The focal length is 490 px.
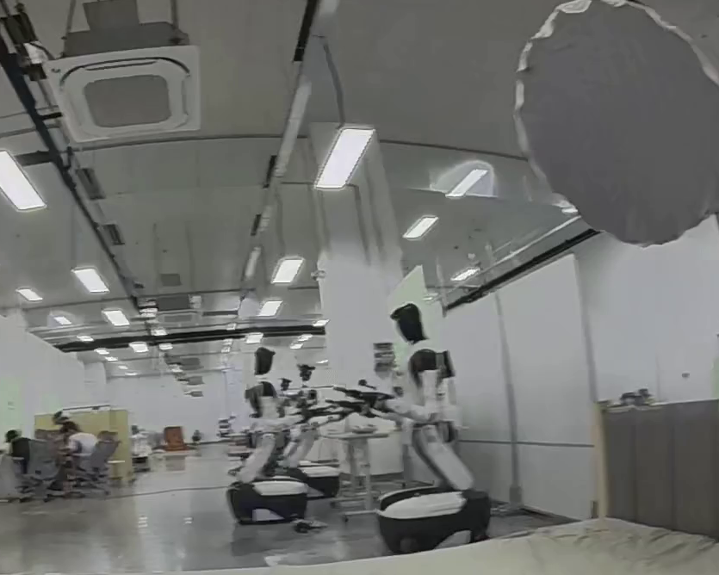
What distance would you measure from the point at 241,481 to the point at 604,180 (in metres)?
3.67

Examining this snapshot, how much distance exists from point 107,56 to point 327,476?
4.54m

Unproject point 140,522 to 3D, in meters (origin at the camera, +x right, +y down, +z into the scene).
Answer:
(-2.155, 2.331, 4.139)

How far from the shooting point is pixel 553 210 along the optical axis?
9.95 meters

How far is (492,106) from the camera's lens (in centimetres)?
736.1

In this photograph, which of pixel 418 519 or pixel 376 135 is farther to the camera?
pixel 376 135

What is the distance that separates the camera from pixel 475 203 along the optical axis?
9.80 meters

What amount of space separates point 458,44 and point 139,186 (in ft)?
18.48

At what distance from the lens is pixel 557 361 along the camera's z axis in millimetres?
3379

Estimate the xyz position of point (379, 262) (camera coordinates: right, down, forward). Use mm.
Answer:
(295, -362, 7271)

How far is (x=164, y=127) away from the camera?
12.271ft

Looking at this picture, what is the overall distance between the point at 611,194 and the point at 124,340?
8.18 m

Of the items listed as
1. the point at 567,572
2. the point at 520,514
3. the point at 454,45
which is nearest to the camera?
the point at 567,572

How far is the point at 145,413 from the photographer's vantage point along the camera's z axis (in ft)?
25.41

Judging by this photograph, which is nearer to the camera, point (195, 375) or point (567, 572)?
point (567, 572)

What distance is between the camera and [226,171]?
8.14 m

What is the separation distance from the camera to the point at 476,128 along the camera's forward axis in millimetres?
8014

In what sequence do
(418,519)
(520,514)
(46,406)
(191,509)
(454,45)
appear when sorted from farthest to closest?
(46,406) → (454,45) → (191,509) → (520,514) → (418,519)

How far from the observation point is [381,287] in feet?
23.49

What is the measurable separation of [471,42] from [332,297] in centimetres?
398.5

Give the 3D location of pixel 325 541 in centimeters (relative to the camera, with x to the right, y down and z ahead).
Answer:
(-18.4, 180.6, 318.5)

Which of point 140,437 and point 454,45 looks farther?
point 140,437

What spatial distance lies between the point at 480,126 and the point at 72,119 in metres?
6.34
